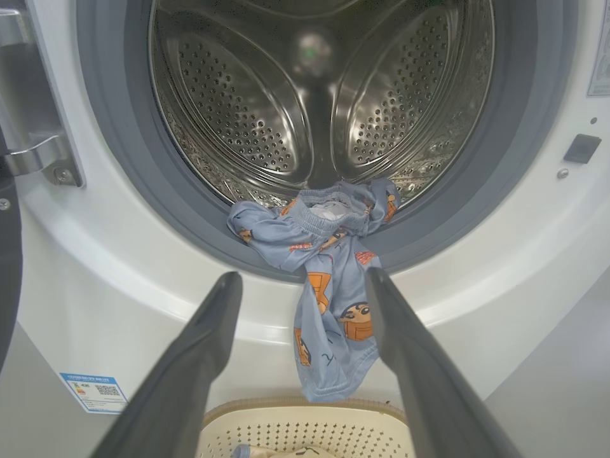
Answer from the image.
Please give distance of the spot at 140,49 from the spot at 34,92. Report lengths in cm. Around 7.7 cm.
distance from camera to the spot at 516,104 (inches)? The spot at 516,104 sits about 9.2 in away.
